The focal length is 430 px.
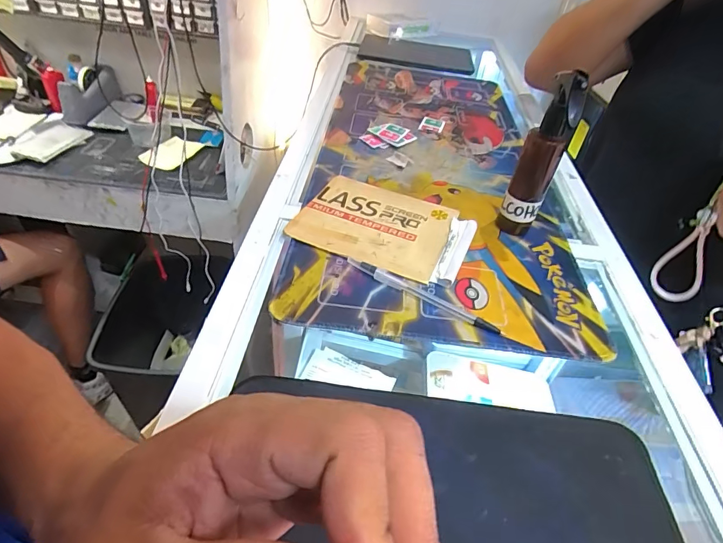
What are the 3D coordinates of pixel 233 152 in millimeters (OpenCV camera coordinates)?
(-274, -256, 932)

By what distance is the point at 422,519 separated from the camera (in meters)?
0.12

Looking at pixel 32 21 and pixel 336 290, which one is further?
pixel 32 21

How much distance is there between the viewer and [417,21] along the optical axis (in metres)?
1.09

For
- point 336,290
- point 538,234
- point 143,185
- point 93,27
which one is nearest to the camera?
point 336,290

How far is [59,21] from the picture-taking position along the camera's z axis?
1.20m

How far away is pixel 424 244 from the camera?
0.45 meters

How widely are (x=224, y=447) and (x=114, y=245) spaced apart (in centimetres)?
164.3

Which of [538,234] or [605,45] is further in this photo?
[605,45]

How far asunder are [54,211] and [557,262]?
1115 millimetres

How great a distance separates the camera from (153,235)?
1.06 m

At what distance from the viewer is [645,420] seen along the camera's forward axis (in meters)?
0.57

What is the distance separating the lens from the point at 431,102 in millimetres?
755

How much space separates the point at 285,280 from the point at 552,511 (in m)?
0.27

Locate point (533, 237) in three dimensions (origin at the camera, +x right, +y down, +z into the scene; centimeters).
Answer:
(19.3, -3.8, 48.2)

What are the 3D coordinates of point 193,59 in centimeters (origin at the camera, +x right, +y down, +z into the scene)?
(-45.4, -57.4, 117.6)

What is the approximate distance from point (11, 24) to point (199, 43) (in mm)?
576

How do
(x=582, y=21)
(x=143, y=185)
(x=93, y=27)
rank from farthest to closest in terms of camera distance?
(x=93, y=27) → (x=143, y=185) → (x=582, y=21)

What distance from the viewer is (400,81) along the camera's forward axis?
81.4 centimetres

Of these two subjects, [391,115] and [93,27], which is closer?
[391,115]

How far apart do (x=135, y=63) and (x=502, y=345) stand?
127.9 cm

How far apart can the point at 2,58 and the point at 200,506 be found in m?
1.69

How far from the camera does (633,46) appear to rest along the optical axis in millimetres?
645
